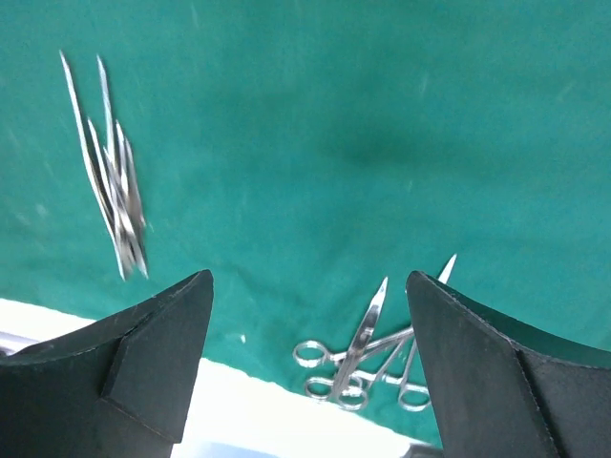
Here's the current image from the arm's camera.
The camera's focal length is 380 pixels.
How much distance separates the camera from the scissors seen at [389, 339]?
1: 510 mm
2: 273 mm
2
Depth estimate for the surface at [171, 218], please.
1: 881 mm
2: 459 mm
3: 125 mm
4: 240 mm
4
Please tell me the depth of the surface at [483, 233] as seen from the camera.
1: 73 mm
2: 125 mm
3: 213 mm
3
